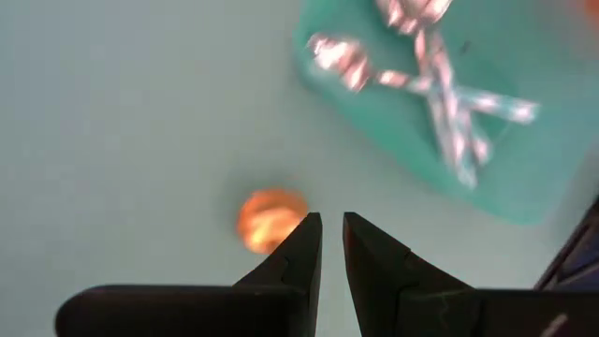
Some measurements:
side shift to align with the copper bowl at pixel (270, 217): 3 centimetres to the left
jaw tips to the copper bowl forward along the approach axis: 9 centimetres
